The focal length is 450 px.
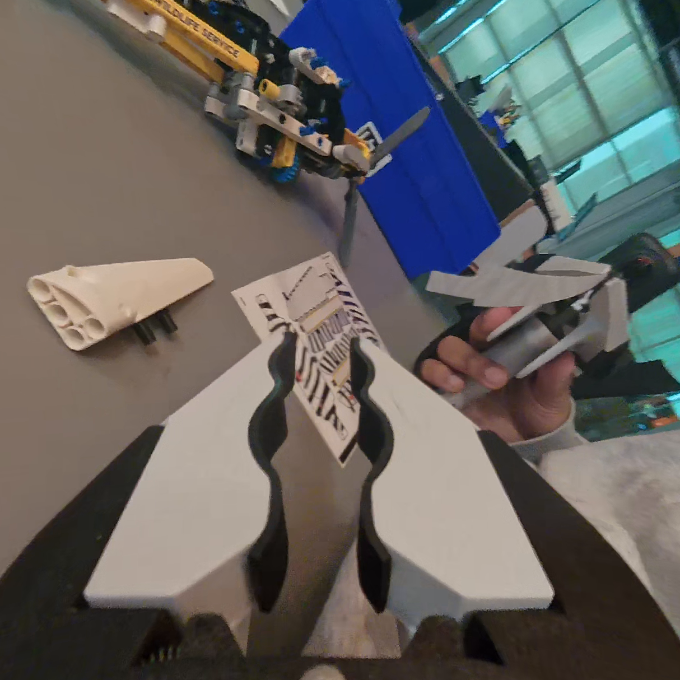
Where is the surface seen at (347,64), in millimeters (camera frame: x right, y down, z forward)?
(6, -254, 456)

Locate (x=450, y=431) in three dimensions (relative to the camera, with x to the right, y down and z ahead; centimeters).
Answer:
(2.3, 2.0, 9.4)

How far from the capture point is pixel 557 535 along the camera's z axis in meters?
0.071

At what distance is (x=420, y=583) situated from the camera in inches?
2.53

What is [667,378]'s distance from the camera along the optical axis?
1762mm

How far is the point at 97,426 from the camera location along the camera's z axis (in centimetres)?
13.2

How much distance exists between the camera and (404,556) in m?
0.066

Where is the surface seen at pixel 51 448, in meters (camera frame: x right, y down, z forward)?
(-0.078, 0.030, 0.118)

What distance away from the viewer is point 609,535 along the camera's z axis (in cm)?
20.2

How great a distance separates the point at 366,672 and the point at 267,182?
0.990 feet

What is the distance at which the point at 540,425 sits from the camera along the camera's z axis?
32.2 centimetres

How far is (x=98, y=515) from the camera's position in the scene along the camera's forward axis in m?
0.072

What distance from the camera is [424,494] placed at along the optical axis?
0.078m
